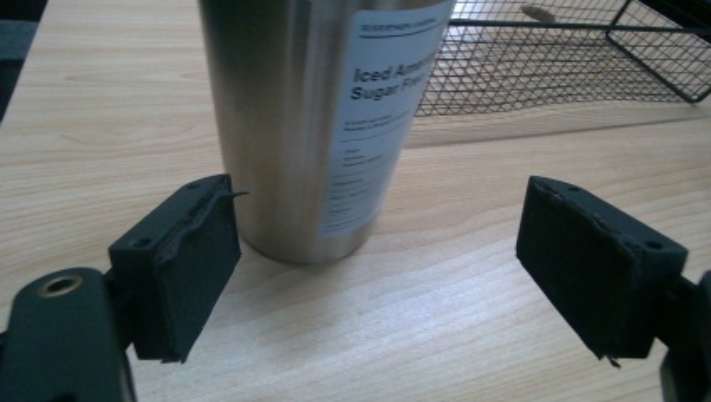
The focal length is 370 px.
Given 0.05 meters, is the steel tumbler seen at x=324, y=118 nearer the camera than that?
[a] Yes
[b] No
[b]
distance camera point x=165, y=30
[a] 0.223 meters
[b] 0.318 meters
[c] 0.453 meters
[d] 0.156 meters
[b]
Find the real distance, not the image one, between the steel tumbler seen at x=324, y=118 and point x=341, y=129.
0.007 meters
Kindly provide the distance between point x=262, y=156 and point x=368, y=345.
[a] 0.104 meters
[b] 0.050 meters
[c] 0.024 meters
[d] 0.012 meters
[a]
